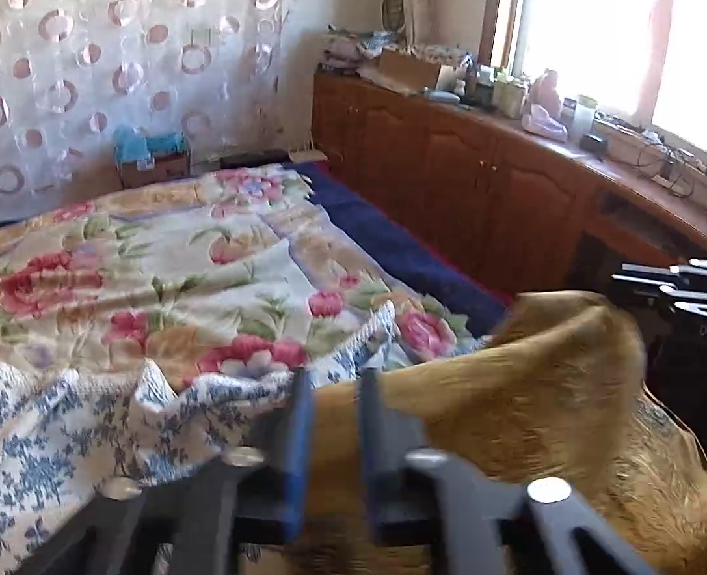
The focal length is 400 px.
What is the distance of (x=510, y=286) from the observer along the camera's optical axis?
4.421 ft

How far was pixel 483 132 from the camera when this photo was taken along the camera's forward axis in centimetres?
124.4

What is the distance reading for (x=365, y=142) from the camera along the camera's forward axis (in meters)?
1.710

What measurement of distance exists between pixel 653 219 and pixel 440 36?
50.91 inches

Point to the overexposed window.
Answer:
(665, 8)

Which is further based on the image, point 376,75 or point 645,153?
point 376,75

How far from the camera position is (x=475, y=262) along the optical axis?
1444 millimetres

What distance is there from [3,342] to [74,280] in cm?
21.6

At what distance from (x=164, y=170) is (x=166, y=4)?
0.728 metres

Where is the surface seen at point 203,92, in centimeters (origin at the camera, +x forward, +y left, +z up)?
(153.7, 65.1, 85.8)

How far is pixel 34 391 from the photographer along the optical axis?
45.3 cm

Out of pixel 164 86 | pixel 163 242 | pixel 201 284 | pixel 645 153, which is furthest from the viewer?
pixel 164 86

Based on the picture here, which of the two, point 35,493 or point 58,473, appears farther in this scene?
point 58,473

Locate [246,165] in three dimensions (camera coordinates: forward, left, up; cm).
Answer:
(171.5, 47.8, 54.9)

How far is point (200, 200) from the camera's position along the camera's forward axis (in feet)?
3.332

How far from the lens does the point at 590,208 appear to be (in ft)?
3.411

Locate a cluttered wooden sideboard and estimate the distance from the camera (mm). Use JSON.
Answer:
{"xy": [477, 171], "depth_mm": 1314}

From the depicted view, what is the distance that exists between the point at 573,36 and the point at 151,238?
5.591ft

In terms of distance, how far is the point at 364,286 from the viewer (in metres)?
0.805
